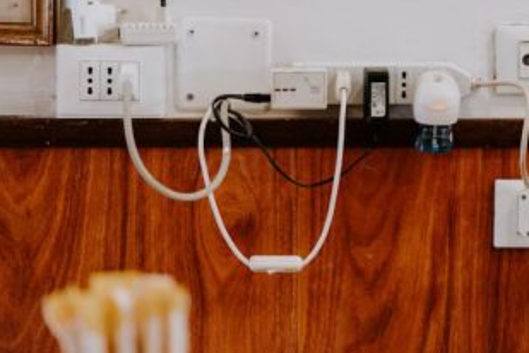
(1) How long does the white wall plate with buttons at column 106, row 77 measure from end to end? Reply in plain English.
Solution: I'd put the white wall plate with buttons at column 106, row 77 at 0.12 m.
